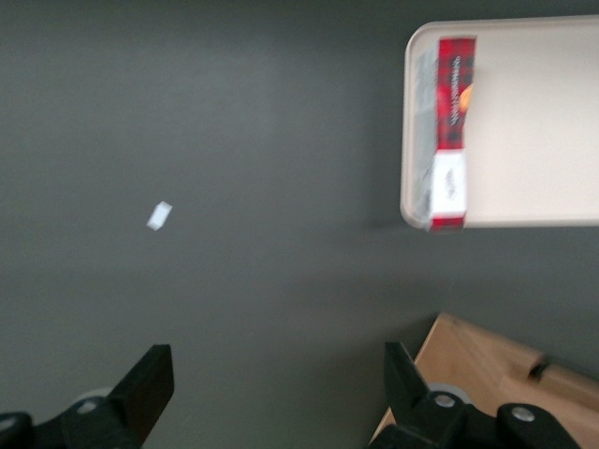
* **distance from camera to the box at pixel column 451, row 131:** 43 centimeters.
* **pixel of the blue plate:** Not visible.
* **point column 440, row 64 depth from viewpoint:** 42 centimeters.
